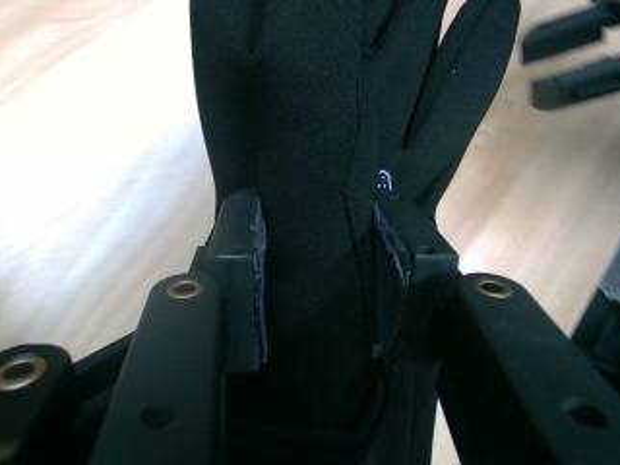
What distance is the surface at (123, 248) from the camera at?
Maybe 21.3cm.
Please compute the straight-line distance between the surface at (123, 248) and the surface at (276, 314).
~15.3cm
Depth reading at the surface at (336, 341)?
Approximately 9.1cm.
How far would I have to move to get from the surface at (328, 39) to the surface at (309, 324) in a straight line?
About 6.2cm, straight-line.
which is nearer, the surface at (557, 305) or the surface at (328, 39)
The surface at (328, 39).
Tell me how far into the scene the surface at (276, 314) sits, measured from the camera.
That's 8.9cm.
